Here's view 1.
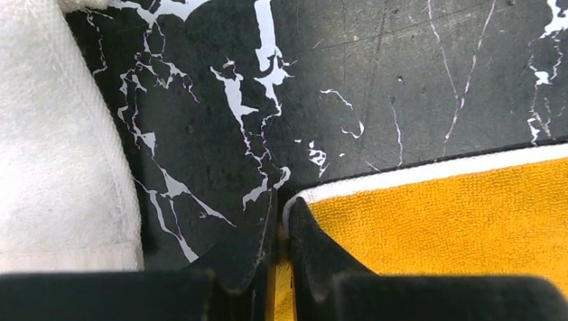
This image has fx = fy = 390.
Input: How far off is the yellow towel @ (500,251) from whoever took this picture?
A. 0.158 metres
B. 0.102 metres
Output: A.
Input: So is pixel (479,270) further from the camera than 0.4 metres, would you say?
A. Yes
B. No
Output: B.
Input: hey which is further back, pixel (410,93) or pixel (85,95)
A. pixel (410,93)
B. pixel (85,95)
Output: A.
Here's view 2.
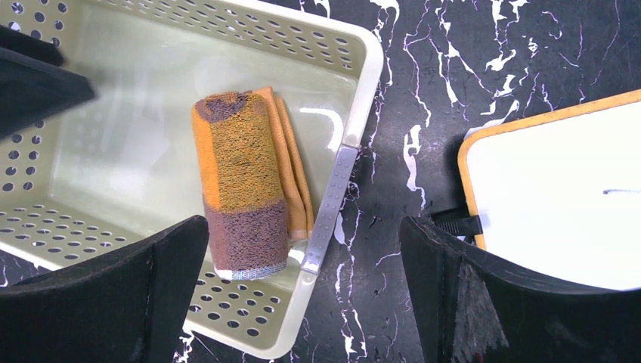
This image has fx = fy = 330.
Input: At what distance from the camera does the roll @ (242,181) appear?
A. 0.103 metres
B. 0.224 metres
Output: B.
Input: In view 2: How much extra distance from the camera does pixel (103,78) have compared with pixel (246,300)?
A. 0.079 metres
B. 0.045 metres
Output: B.
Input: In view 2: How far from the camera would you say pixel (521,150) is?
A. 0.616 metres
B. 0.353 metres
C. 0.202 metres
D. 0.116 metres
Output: C.
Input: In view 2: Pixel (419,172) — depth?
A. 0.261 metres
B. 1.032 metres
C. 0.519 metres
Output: A.
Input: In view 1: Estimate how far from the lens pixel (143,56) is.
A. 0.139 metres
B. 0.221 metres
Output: A.
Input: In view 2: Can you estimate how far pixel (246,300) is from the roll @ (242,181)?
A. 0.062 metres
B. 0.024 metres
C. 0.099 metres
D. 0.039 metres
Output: C.
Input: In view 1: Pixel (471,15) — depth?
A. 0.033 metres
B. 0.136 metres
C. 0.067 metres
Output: B.
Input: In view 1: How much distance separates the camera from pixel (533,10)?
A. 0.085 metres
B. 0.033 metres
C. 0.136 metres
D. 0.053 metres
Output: C.
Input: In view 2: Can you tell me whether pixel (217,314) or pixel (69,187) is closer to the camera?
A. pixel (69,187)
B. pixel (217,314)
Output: B.
